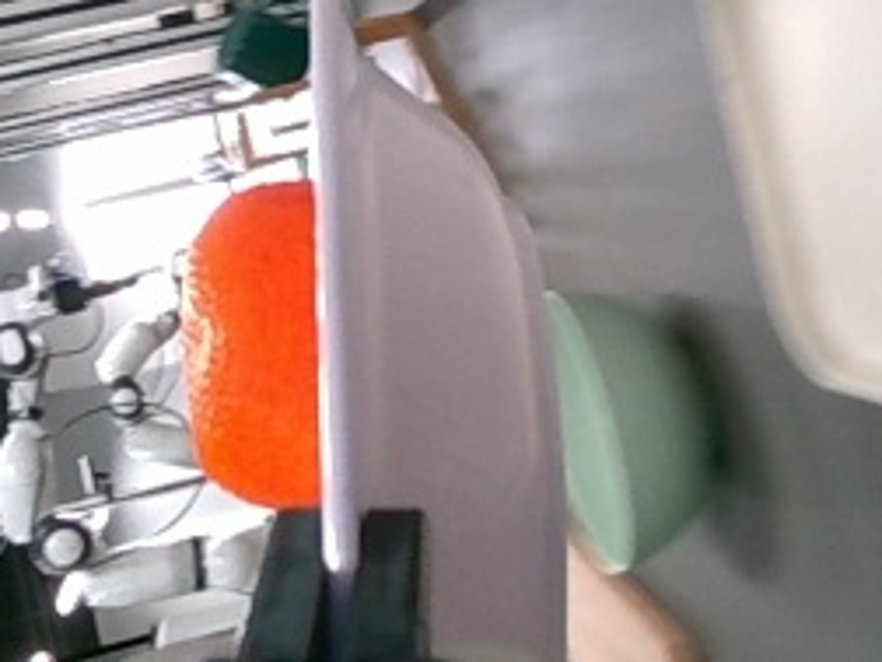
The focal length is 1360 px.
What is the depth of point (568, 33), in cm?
71.7
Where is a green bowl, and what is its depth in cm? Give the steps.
Position in the image: (631, 415)
Opposite edges: (621, 301), (649, 555)
Size in pixels = sqrt((649 - 621)**2 + (555 - 301)**2) = 256 px
Actual size ~ 11.3 cm
Distance from the camera = focal length * actual size / size in pixels = 1360 * 11.3 / 256 = 60.0 cm
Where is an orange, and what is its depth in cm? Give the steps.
Position in the image: (250, 264)
Opposite edges: (248, 187), (248, 499)
Size in pixels = 499 - 187 = 312 px
Actual size ~ 5.0 cm
Distance from the camera = focal length * actual size / size in pixels = 1360 * 5.0 / 312 = 21.8 cm
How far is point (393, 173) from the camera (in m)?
0.190
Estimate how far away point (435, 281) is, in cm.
18.5
